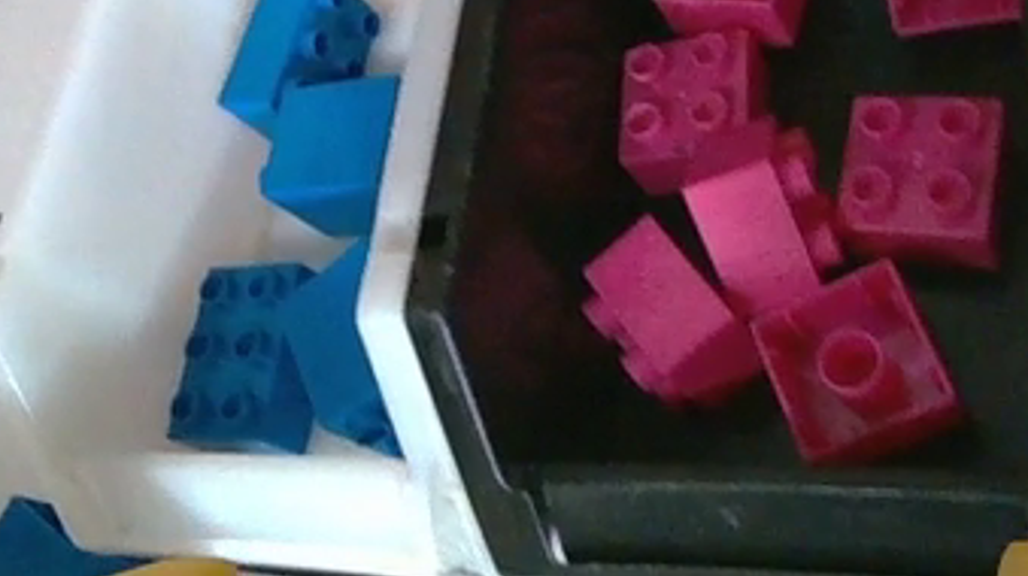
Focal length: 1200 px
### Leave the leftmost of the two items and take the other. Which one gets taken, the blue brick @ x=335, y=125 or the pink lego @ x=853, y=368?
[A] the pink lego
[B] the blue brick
A

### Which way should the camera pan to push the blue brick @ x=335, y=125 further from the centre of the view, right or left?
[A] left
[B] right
B

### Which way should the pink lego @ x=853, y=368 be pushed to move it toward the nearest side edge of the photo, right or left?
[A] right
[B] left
A

